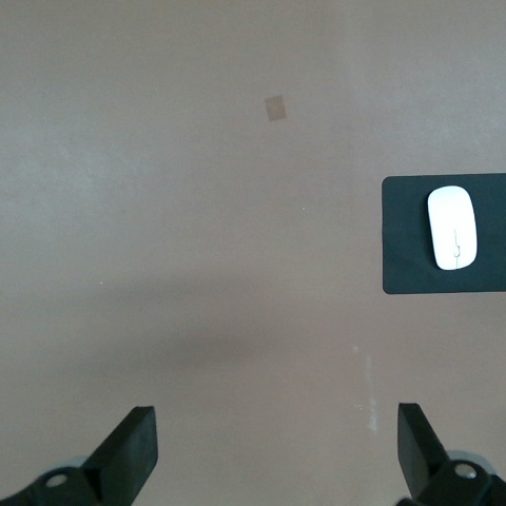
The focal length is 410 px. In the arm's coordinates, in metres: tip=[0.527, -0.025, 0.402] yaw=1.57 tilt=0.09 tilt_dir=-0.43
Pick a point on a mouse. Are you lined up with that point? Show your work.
Mouse: pixel (450, 205)
Going straight down, the gripper lands at: (308, 252)
Error right in the image ≈ 0.189 m
Error up in the image ≈ 0.064 m
Image right, in the arm's axes = (cos(yaw), sin(yaw)) = (cos(1.57), sin(1.57)) = (0.001, 1.000)
Image up, in the arm's axes = (-sin(yaw), cos(yaw)) = (-1.000, 0.001)
Move = error right × image right + error up × image up = 0.189 × (0.001, 1.000) + 0.064 × (-1.000, 0.001) = (-0.064, 0.189) m
Goal = tip + move = (0.527, -0.025) + (-0.064, 0.189) = (0.463, 0.164) m
Length of the move = √((-0.064)² + 0.189²) = 0.200 m
Lined up (within 0.02 m)? 0.200 ≥ 0.02, so no
